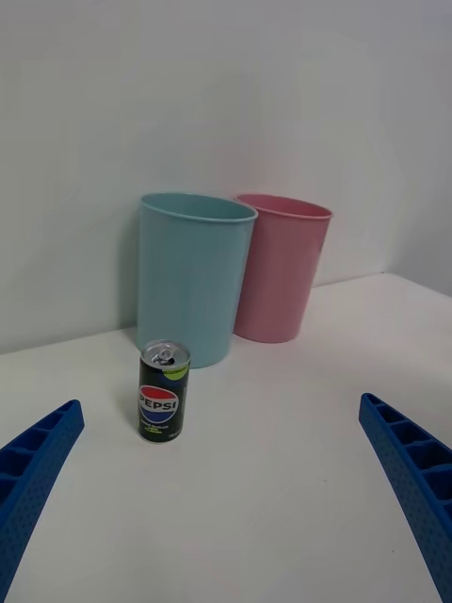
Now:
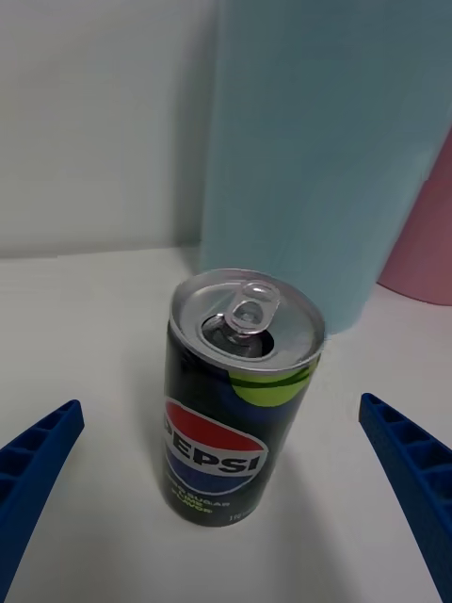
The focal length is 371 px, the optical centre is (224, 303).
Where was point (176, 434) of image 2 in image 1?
[146, 399]
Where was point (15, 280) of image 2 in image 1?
[34, 359]
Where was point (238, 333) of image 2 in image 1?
[163, 360]
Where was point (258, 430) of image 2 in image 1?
[173, 389]
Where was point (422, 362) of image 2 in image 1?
[257, 370]
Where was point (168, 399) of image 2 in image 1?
[141, 387]
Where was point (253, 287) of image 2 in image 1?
[166, 345]
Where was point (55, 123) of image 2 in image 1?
[54, 274]
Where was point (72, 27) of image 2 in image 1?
[66, 232]
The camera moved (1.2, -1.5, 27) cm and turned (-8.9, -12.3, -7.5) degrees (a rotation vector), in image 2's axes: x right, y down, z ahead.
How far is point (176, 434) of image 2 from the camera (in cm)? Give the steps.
Match in image 1: (146, 399)
Lens distortion: small
Without the rotation = (146, 399) rotated by (8.9, 12.3, 7.5) degrees = (220, 333)
Disparity in y = 333 - 434 = -101 px
Pixels from centre = 333 - 303 = 30 px
Depth = (focal length × move down - pixels from centre × move ahead) / disparity = (371 × (-1.5) - 30 × 27) / (-101) = (-556.5 - 810) / (-101) = -1366.5 / (-101) = 13.5 cm
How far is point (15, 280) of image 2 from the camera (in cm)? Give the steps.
Match in image 1: (34, 359)
Lens distortion: small
Without the rotation = (34, 359) rotated by (8.9, 12.3, 7.5) degrees = (125, 281)
Disparity in x = 125 - 15 = 110 px
Pixels from centre = 125 - 224 = -99 px
Depth = (focal length × move right - pixels from centre × move ahead) / disparity = (371 × 1.2 - (-99) × 27) / 110 = (445.2 - (-2673)) / 110 = 3118.2 / 110 = 28.3 cm
